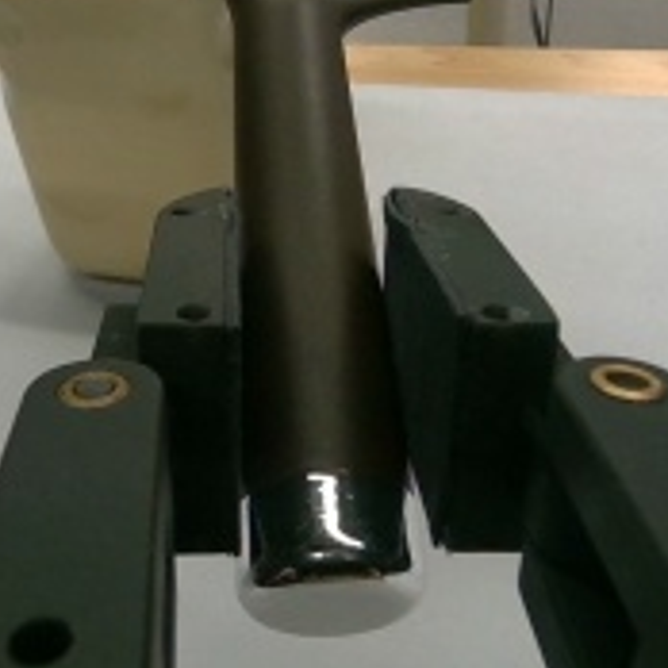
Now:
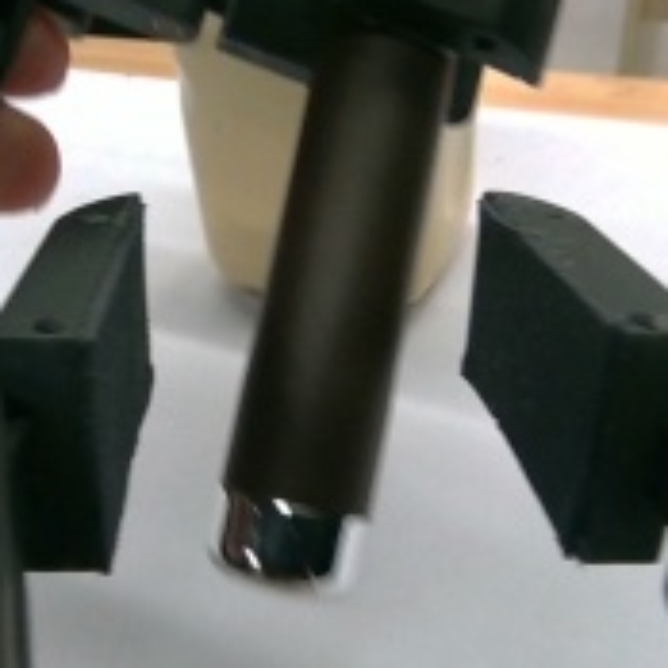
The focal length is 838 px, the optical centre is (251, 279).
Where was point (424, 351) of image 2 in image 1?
hidden
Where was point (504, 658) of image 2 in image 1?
hidden
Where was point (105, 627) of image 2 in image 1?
out of view
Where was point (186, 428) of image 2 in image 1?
hidden
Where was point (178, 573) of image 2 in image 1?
hidden
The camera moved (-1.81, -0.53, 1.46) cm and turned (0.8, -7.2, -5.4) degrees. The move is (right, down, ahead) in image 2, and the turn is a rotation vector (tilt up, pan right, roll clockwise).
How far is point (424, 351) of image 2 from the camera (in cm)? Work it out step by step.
In image 1: hidden, so can't triangulate
Depth by eye ≈ 26.6 cm
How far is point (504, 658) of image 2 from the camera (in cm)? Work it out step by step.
In image 1: hidden, so can't triangulate
Depth by eye ≈ 18.0 cm
